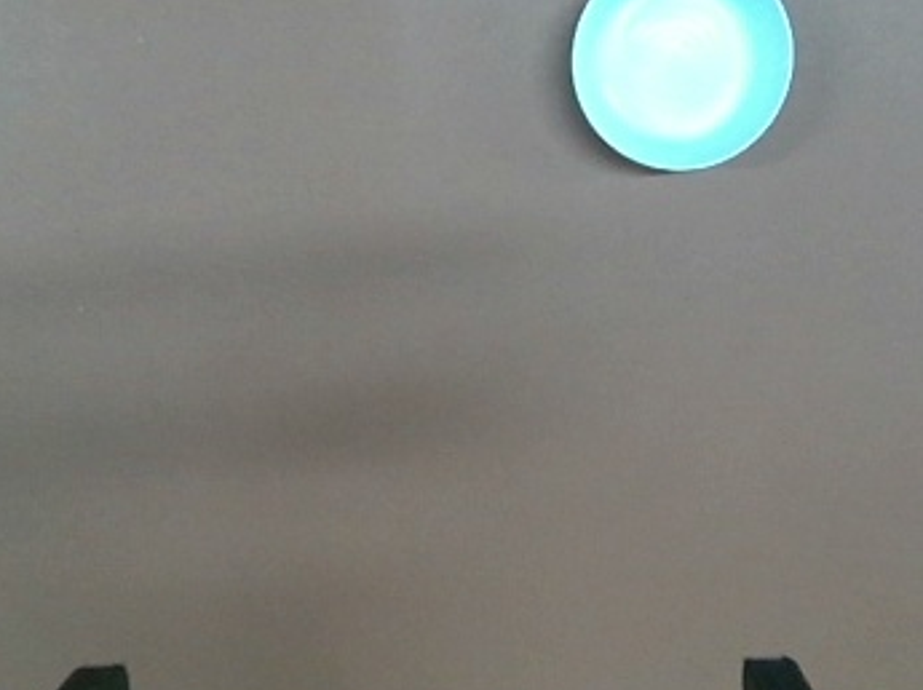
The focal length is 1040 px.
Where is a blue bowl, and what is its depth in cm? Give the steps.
Pixel: (683, 57)
Opposite edges: (571, 60), (793, 60)
Apparent size = 793 - 571 = 222 px
Physical size ≈ 12.4 cm
Distance = focal length * physical size / apparent size = 1040 * 12.4 / 222 = 58.1 cm
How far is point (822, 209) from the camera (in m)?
0.625
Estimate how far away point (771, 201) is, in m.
0.626
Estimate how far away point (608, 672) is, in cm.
69.8
